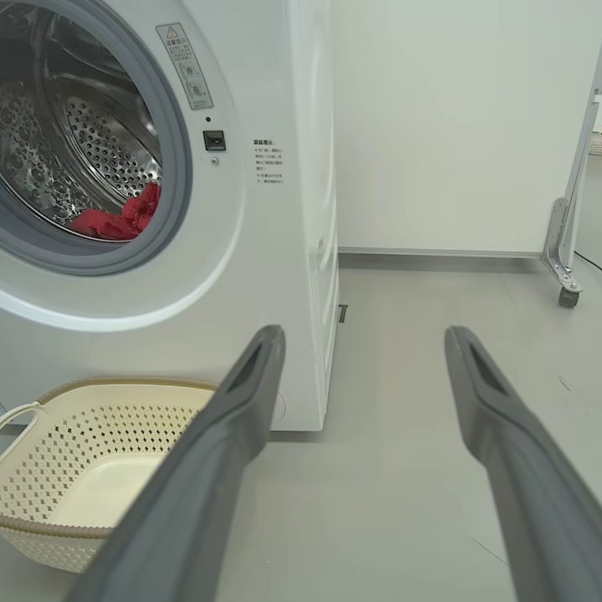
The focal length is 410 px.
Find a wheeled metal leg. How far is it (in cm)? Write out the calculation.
Pixel: (562, 207)
Edge pixels: (552, 207), (566, 307)
Apparent span = sqrt((566 - 552)^2 + (307 - 207)^2) = 101 px
True span: about 27.2 cm
Distance from the camera = focal length * true span / apparent span = 410 * 27.2 / 101 = 110.4 cm
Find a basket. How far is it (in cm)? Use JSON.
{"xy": [53, 494], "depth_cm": 56.2}
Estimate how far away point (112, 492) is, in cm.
60.5
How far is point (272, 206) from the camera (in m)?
0.455
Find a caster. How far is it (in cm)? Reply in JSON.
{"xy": [569, 295], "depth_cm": 101.4}
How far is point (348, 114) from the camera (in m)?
0.971
